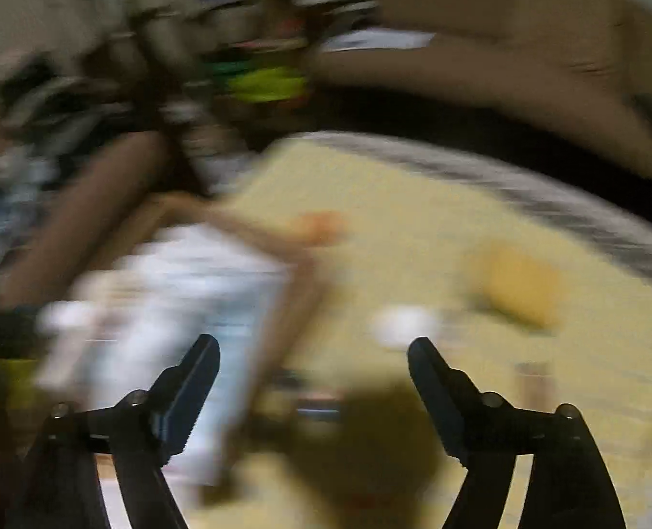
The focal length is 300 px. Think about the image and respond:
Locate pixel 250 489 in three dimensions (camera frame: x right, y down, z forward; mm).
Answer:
(-62, 196, 197)

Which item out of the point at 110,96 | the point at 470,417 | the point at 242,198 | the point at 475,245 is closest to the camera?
the point at 470,417

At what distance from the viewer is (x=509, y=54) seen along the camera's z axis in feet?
2.295

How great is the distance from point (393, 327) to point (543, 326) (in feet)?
0.494

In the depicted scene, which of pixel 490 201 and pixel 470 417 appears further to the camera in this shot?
pixel 490 201

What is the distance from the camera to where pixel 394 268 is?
0.302 m

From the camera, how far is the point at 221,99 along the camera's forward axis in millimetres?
1170

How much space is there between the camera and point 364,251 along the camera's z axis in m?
0.321

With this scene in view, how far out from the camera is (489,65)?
0.645m

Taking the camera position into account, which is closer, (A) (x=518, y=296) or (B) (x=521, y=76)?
(A) (x=518, y=296)

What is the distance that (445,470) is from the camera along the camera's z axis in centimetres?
18.5

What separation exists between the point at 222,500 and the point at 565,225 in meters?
0.491

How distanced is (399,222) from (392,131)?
744 mm

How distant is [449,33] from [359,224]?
3.717 ft

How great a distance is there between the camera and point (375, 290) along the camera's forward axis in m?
0.291

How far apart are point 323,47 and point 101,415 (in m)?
1.096

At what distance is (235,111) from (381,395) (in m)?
1.547

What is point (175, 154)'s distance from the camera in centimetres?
74.5

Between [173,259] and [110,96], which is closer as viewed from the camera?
[173,259]

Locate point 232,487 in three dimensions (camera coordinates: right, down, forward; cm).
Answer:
(-8.0, 19.8, 19.8)

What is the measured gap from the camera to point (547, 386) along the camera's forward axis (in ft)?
0.662

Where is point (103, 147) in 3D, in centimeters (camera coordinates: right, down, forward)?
(-63.2, -33.4, 62.1)

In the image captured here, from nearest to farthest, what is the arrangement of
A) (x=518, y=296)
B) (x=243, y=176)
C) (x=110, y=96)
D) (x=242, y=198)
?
(x=518, y=296), (x=242, y=198), (x=110, y=96), (x=243, y=176)
